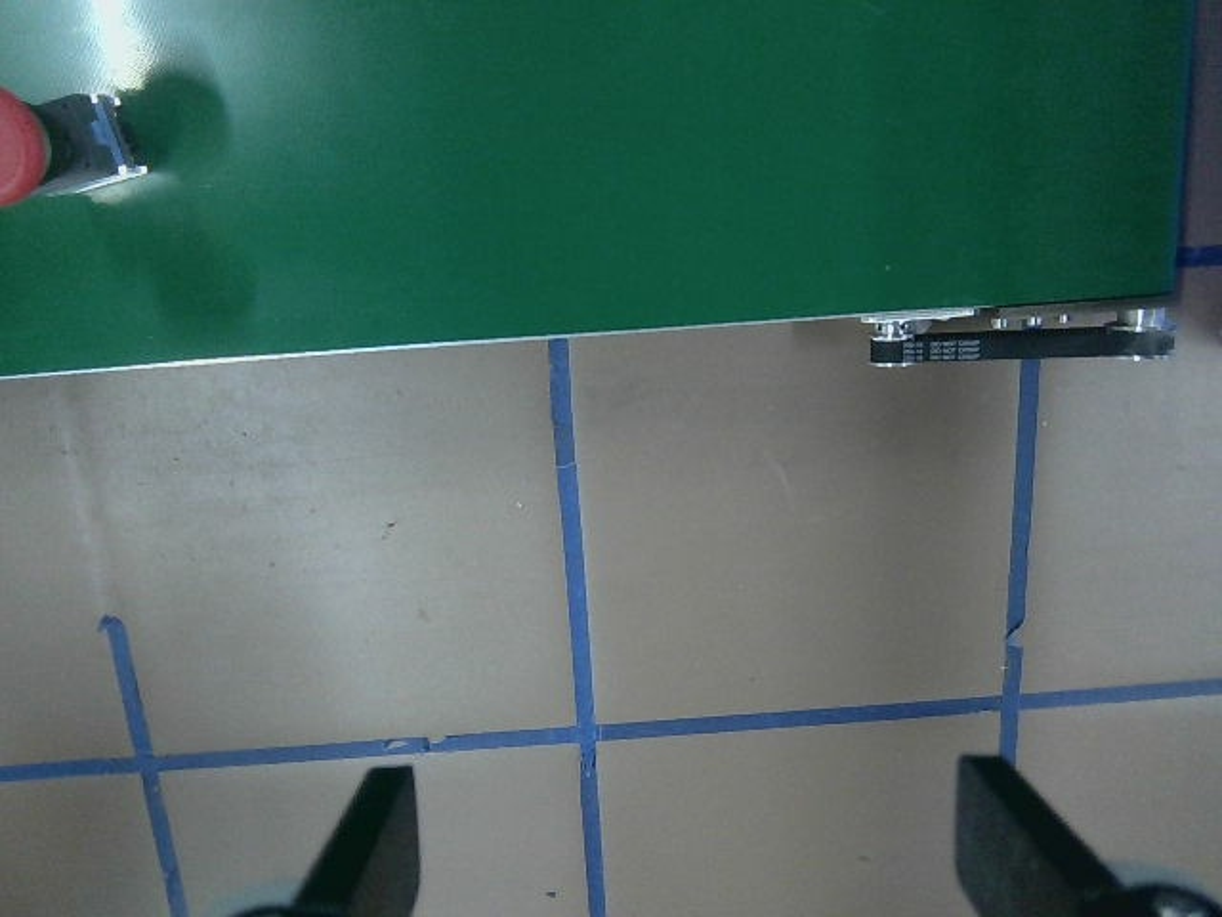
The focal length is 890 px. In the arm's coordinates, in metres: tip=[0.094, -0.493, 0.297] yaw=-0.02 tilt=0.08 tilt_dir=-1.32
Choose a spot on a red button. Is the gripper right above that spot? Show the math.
Red button: at (23, 138)
Going straight down, the gripper lands at: (627, 464)
Gap right in the image ≈ -0.199 m
Gap up in the image ≈ 0.141 m
Image right, in the arm's axes = (cos(yaw), sin(yaw)) = (cos(-0.02), sin(-0.02)) = (1.000, -0.020)
Image up, in the arm's axes = (-sin(yaw), cos(yaw)) = (0.020, 1.000)
Move = gap right × image right + gap up × image up = -0.199 × (1.000, -0.020) + 0.141 × (0.020, 1.000) = (-0.196, 0.145) m
Goal = tip + move = (0.094, -0.493) + (-0.196, 0.145) = (-0.102, -0.348) m
Distance to move = √((-0.196)² + 0.145²) = 0.244 m
Lined up (within 0.02 m)? 0.244 ≥ 0.02, so no
